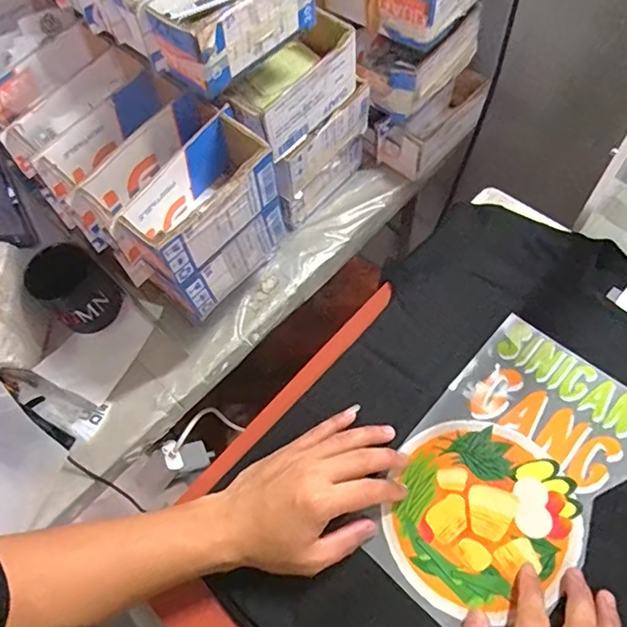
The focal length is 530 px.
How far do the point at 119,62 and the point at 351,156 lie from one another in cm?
31.4

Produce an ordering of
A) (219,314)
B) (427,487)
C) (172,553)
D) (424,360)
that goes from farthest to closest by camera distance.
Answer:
(219,314) → (424,360) → (427,487) → (172,553)

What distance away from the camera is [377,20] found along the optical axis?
0.652m

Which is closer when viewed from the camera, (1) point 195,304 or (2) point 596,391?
(2) point 596,391

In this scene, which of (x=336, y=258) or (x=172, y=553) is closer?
(x=172, y=553)

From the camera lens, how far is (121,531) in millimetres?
386

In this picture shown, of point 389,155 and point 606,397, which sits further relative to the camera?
point 389,155

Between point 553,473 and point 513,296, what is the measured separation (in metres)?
0.174

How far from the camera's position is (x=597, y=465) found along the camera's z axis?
449mm

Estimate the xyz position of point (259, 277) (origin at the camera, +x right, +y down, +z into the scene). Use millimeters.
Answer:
(-73, -49, 710)

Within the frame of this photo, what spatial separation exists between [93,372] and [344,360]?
0.346 m

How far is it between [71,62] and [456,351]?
1.780ft

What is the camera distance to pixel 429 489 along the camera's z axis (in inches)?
17.78

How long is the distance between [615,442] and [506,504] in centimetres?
11.1

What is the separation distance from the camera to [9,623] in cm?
33.3

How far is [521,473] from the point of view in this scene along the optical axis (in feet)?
1.475

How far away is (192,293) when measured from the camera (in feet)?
1.818

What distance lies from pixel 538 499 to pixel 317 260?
1.322 feet

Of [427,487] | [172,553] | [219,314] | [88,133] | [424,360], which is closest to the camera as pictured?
[172,553]

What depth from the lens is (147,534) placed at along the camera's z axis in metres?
0.389

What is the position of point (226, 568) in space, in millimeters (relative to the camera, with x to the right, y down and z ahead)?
(-67, 195, 404)

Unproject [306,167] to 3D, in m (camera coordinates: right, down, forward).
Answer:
(-0.008, -0.178, 0.642)

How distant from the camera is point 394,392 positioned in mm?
488
